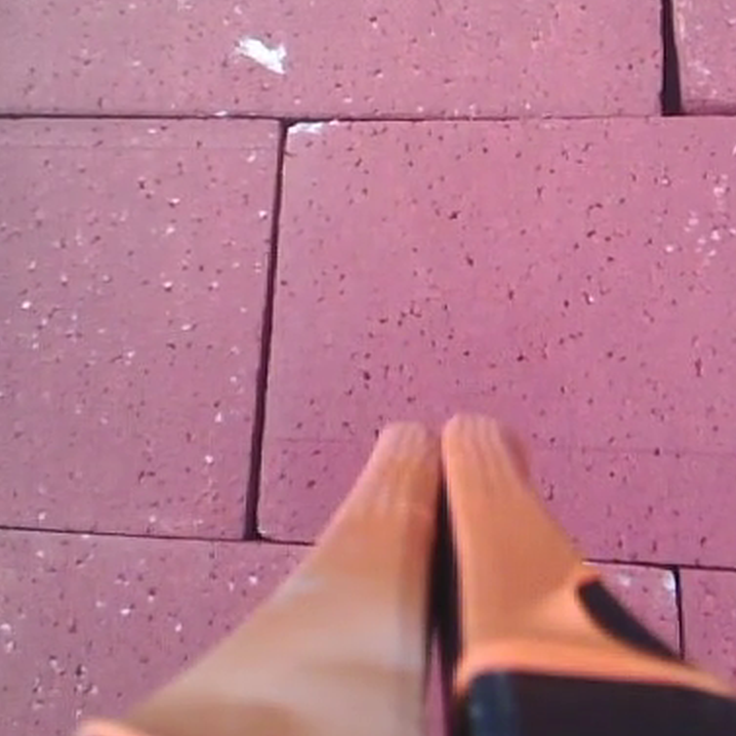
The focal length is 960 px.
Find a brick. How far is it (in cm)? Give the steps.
Position in the image: (47, 287)
Endpoints: (48, 526), (52, 124)
Span in the image = sqrt((52 - 48)^2 + (526 - 124)^2) = 402 px
True span ≈ 11.9 cm
Distance from the camera = focal length * true span / span in the image = 960 * 11.9 / 402 = 28.4 cm
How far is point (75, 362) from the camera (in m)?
0.28
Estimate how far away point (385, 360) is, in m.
0.27
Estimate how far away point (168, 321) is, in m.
0.28
